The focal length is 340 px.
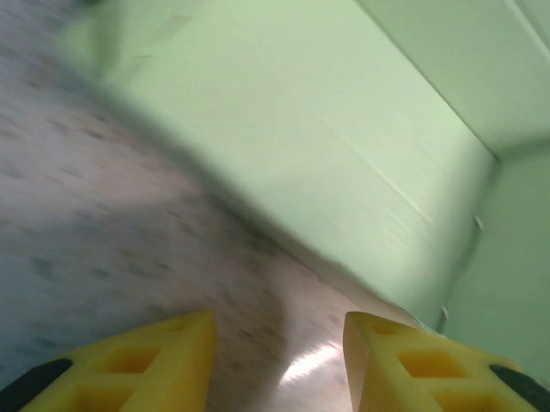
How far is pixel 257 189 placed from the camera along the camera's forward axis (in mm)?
106

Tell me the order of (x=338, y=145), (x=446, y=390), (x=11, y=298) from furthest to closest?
(x=338, y=145) → (x=11, y=298) → (x=446, y=390)

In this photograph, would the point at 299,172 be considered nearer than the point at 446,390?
No

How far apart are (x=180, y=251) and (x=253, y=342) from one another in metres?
0.035

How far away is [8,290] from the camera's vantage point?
0.251 ft

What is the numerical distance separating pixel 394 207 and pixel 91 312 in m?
0.107

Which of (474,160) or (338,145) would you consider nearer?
(338,145)

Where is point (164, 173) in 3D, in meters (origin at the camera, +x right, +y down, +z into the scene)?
(-0.031, -0.009, 0.094)

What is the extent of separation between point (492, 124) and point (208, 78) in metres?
0.127

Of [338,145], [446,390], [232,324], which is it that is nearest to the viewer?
[446,390]

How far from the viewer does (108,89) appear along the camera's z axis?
90 mm

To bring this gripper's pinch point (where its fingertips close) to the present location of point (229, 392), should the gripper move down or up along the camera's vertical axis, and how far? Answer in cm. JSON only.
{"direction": "down", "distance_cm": 2.0}

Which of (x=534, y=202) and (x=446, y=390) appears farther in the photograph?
(x=534, y=202)

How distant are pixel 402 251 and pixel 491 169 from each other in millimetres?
72

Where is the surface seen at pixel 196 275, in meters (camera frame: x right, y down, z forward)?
(-0.022, 0.020, 0.095)

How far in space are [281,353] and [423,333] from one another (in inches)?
1.81

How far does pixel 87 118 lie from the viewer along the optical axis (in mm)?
87

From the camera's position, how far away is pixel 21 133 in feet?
0.265

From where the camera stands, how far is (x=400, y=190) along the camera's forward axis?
5.22 inches

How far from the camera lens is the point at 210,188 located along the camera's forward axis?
99 millimetres

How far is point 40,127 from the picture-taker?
0.082 metres

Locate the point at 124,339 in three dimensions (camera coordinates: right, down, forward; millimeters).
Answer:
(-33, 29, 72)

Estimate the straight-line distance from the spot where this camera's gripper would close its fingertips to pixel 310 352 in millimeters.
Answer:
23

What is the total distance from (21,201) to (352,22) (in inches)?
5.00

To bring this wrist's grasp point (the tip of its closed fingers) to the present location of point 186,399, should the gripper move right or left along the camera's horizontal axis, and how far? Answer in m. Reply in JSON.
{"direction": "left", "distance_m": 0.020}

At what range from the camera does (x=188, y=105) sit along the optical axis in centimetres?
9.9

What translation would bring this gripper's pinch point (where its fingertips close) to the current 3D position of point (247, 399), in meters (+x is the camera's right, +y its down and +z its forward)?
(-0.009, 0.023, 0.005)
